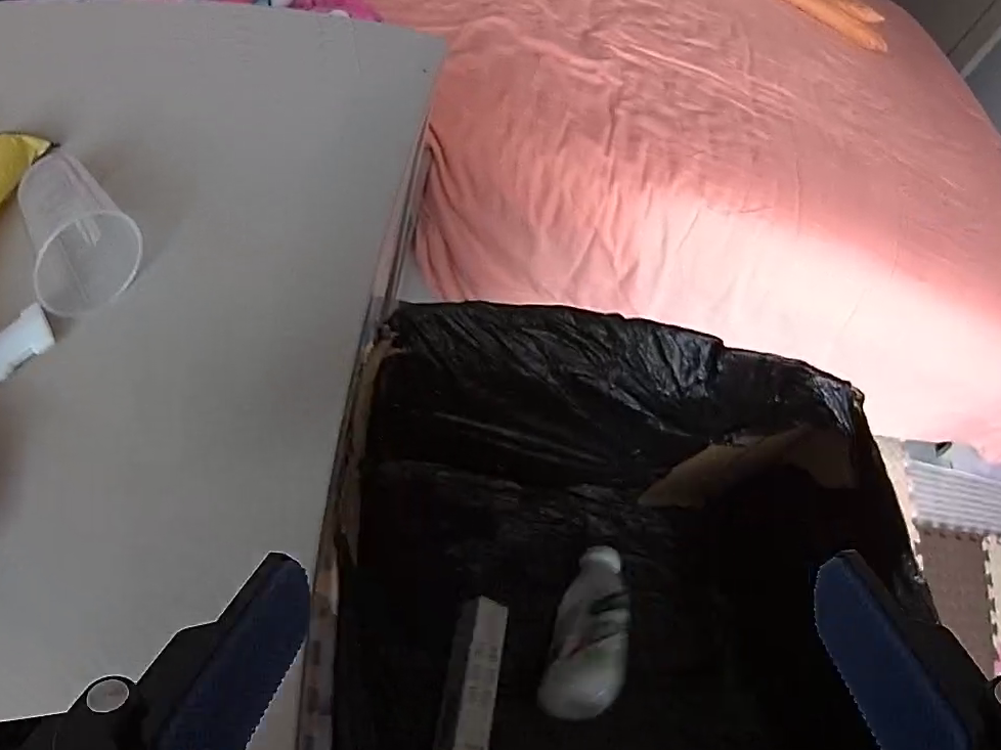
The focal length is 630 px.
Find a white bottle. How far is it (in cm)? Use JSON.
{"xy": [586, 640], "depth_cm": 42.9}
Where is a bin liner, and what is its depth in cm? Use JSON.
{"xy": [564, 384], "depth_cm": 36.7}
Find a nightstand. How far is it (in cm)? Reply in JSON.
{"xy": [155, 179], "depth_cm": 20.9}
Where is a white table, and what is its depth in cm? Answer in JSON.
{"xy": [206, 179], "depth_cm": 21.7}
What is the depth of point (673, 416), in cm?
40.4
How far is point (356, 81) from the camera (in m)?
0.268
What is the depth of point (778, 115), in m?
0.941
